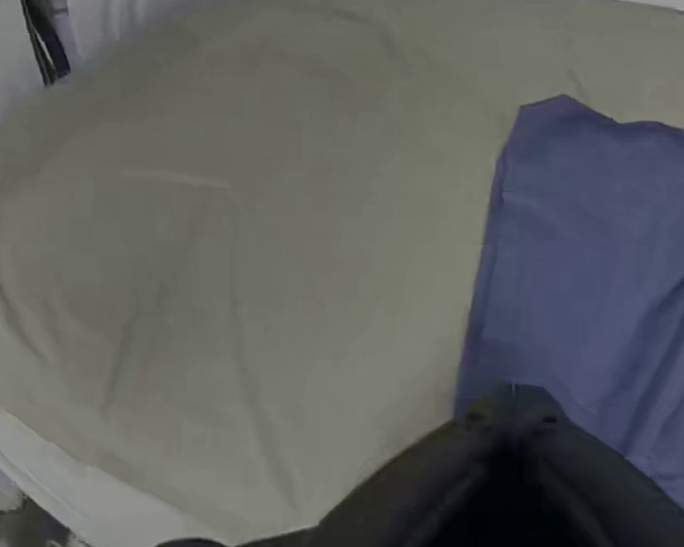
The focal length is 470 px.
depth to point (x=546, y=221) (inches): 13.9
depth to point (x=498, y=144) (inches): 16.9
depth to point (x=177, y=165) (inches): 18.5
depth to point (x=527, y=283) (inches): 12.4
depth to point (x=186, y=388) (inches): 12.1
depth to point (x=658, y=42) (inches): 23.9
